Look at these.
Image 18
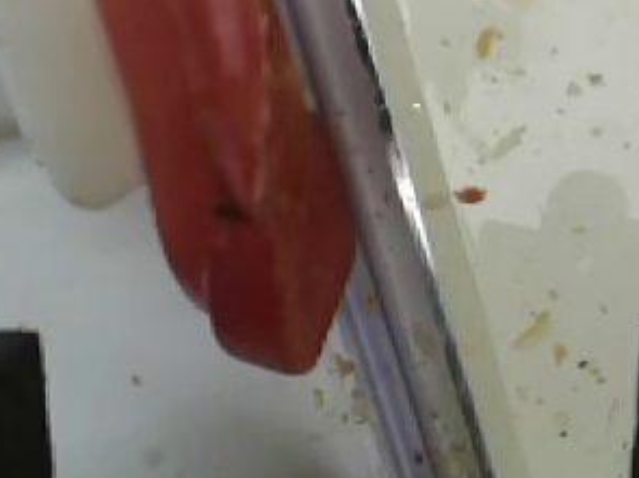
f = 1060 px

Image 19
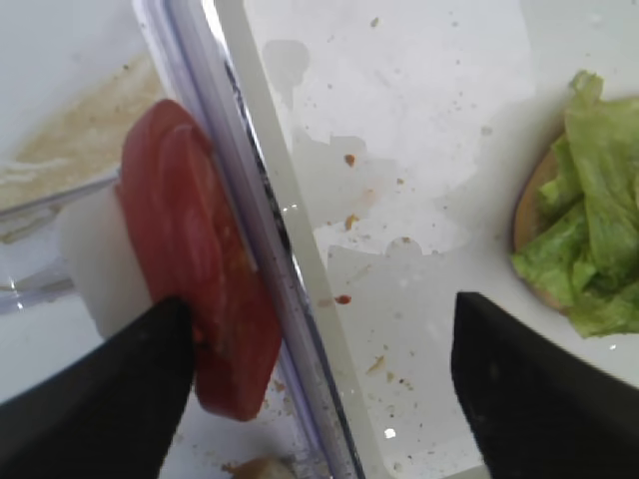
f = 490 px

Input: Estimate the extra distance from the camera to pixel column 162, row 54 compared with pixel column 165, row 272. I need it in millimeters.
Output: 38
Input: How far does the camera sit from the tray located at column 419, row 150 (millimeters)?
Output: 176
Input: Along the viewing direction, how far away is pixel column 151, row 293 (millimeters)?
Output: 125
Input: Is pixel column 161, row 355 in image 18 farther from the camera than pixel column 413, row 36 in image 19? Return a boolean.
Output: true
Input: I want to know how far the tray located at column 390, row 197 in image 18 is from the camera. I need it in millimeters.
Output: 210
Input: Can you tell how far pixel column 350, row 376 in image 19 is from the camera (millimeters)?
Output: 198
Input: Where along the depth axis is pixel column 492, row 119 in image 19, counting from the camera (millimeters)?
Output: 176
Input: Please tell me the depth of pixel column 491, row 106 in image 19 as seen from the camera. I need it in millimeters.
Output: 174
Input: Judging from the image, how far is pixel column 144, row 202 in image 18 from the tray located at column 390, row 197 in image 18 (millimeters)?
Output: 49
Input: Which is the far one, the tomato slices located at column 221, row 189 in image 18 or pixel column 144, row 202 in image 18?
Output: pixel column 144, row 202 in image 18
